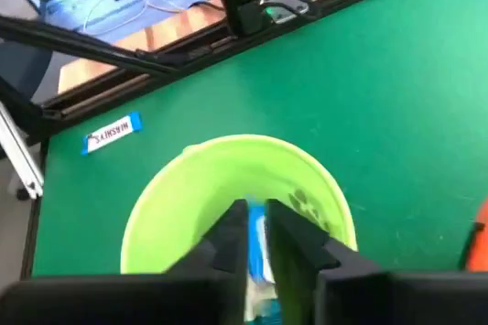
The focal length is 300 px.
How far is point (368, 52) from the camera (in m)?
0.377
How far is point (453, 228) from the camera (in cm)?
25.1
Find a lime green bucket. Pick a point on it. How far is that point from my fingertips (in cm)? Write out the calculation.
Where the fingertips would meet: at (262, 212), depth ≈ 10.9 cm
Lime green bucket: at (225, 169), depth ≈ 24.5 cm
Ahead = object depth − fingertip depth = 24.5 − 10.9 = 13.6 cm
Right of the fingertips ≈ -1.7 cm
Down from the fingertips ≈ -1.2 cm
Total distance = √(ahead² + right² + down²) = √(13.6² + (-1.7)² + (-1.2)²) = 13.8 cm
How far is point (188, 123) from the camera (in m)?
0.405
